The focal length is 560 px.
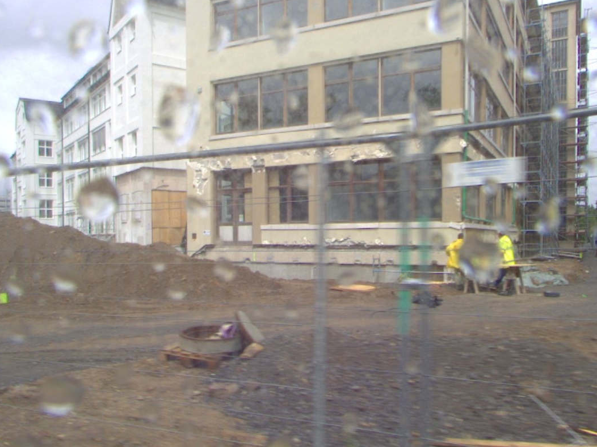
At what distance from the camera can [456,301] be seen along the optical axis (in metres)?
14.2

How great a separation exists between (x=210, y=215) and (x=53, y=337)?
60.3 ft

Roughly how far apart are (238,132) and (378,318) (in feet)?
56.6

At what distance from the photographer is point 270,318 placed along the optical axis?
11.0 metres

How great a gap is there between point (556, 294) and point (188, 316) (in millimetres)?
9660

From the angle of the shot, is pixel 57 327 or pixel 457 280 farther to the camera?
pixel 457 280

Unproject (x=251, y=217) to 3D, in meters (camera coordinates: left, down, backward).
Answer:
(2.25, -0.26, -26.52)

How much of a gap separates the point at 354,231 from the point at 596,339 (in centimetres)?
1549

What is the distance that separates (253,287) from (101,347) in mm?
8843

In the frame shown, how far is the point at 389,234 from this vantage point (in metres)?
23.1

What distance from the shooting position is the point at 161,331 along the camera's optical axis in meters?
9.55

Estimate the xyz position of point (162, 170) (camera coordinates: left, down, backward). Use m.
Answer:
(9.57, -3.60, -38.98)

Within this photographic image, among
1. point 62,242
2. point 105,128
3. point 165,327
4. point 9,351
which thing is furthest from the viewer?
point 105,128

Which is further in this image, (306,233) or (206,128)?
(206,128)

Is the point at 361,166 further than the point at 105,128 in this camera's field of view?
No

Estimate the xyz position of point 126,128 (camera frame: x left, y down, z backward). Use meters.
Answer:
(12.79, -6.75, -41.16)

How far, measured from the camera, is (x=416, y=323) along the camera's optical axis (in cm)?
1084

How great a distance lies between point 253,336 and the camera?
6429 millimetres

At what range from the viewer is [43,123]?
75770mm

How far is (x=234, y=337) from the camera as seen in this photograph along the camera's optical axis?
6.85 metres

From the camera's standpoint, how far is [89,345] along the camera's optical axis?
8273 millimetres

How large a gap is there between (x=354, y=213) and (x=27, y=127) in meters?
65.5

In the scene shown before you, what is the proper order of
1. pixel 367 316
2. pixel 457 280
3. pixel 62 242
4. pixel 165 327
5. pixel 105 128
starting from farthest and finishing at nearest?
pixel 105 128 → pixel 62 242 → pixel 457 280 → pixel 367 316 → pixel 165 327
